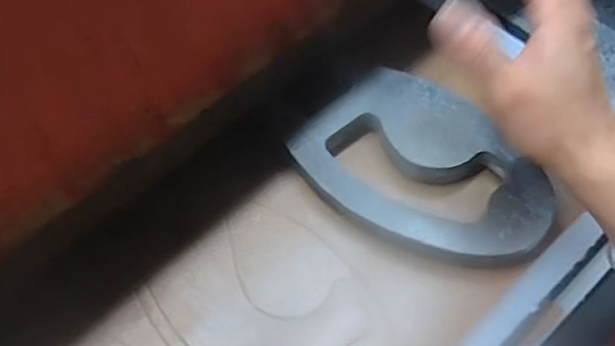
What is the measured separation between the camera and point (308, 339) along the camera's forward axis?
1.103ft

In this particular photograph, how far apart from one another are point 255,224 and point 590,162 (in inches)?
7.80

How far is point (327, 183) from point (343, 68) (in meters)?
0.088

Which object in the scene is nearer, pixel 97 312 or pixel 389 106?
pixel 97 312

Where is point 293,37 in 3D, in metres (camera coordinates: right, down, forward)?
(-0.008, -0.082, 0.355)

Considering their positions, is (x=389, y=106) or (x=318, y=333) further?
(x=389, y=106)

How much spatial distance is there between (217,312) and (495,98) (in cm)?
19.6

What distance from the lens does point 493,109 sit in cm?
29.0

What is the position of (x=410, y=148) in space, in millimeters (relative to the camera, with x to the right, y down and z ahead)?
(65, -15, 373)

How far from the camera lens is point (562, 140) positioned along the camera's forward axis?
0.937 ft

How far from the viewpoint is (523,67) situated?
28.2cm

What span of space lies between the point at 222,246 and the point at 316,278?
63 millimetres

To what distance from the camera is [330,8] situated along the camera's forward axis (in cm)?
36.6

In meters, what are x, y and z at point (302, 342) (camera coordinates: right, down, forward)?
(-0.003, 0.097, 0.335)

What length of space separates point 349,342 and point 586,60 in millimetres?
194

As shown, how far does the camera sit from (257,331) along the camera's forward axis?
0.340 m

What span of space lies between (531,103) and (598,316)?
0.557ft

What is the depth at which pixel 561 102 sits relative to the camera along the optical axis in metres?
0.281

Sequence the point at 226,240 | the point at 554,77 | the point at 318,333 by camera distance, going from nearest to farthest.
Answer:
the point at 554,77
the point at 318,333
the point at 226,240

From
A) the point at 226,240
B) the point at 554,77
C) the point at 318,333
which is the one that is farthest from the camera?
the point at 226,240

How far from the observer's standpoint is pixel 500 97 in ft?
0.941

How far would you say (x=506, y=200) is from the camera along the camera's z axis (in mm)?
353

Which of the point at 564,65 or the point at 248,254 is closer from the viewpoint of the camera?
the point at 564,65
